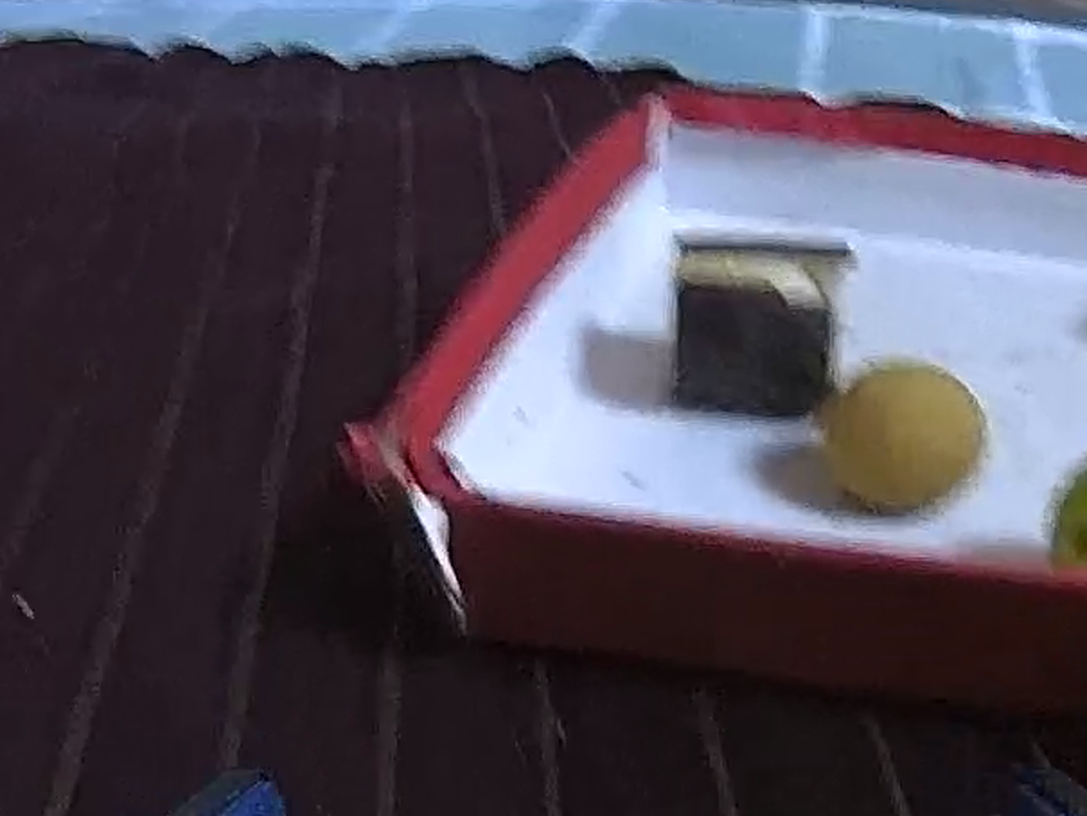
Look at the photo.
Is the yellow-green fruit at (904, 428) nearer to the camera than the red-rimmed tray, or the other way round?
the yellow-green fruit

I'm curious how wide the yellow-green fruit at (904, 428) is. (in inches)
1.1 inches

